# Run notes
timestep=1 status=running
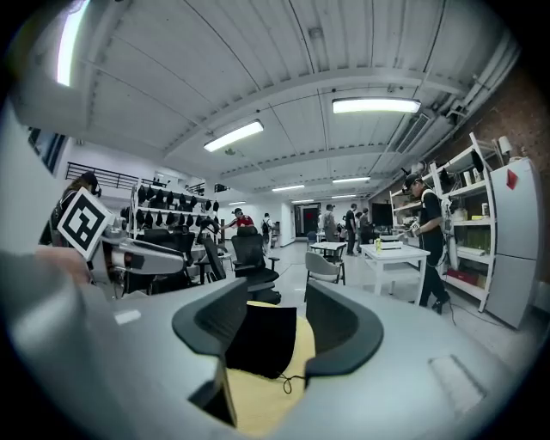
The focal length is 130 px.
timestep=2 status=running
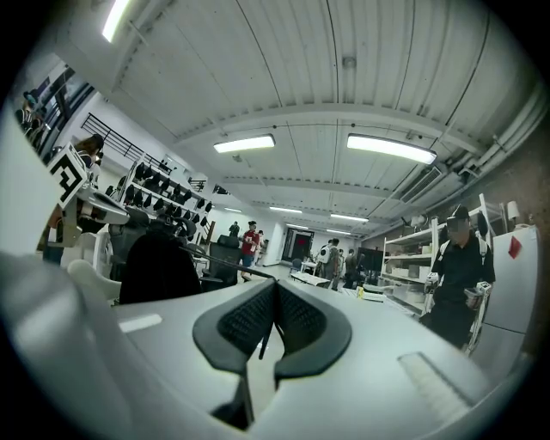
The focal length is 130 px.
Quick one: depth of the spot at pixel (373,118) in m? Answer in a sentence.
The estimated depth of the spot at pixel (373,118) from the camera is 1.03 meters.
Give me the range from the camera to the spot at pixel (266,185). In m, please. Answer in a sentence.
The spot at pixel (266,185) is at a depth of 3.48 meters.
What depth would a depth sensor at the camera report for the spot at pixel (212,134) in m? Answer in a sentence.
The estimated depth of the spot at pixel (212,134) from the camera is 2.14 meters.
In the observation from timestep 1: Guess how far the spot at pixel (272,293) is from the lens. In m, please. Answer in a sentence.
The distance from the camera to the spot at pixel (272,293) is 1.15 meters.
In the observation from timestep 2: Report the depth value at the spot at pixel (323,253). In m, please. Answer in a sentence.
Judging by eye, the spot at pixel (323,253) is 3.27 meters from the camera.
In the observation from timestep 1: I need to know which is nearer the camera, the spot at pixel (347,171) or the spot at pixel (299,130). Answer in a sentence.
Of the spot at pixel (347,171) and the spot at pixel (299,130), nearest the camera position is the spot at pixel (299,130).
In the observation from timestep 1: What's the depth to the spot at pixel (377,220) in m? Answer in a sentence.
In camera coordinates, the spot at pixel (377,220) has a depth of 3.15 meters.
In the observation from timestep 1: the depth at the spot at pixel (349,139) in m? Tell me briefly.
The depth of the spot at pixel (349,139) is 2.29 meters.
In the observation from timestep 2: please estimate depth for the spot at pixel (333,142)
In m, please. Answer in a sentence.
From the lens, the spot at pixel (333,142) is about 1.81 meters away.
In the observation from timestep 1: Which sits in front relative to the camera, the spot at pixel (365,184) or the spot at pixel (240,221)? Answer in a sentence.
Between the spot at pixel (365,184) and the spot at pixel (240,221), the one that comes first in depth is the spot at pixel (240,221).
